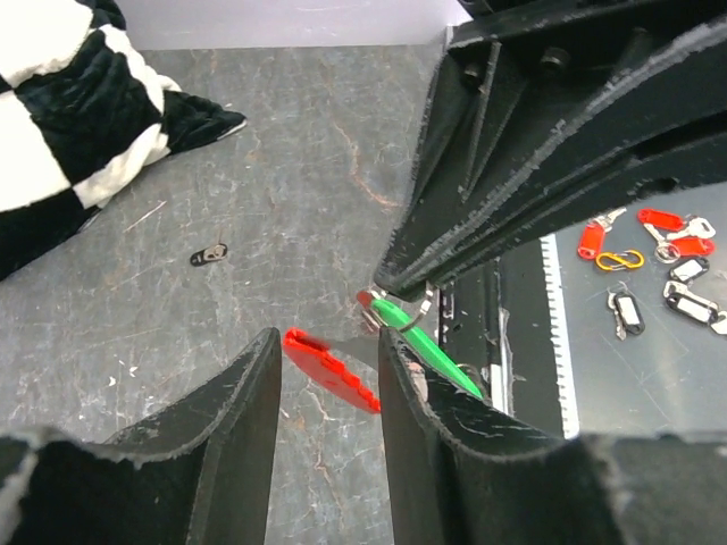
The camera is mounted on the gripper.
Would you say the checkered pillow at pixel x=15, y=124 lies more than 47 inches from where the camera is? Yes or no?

no

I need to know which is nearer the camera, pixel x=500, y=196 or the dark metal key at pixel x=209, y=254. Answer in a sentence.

Checking pixel x=500, y=196 against the dark metal key at pixel x=209, y=254, the one with less depth is pixel x=500, y=196.

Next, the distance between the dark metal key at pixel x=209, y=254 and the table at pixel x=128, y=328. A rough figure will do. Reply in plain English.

Straight-line distance, the dark metal key at pixel x=209, y=254 to the table at pixel x=128, y=328: 5 inches.

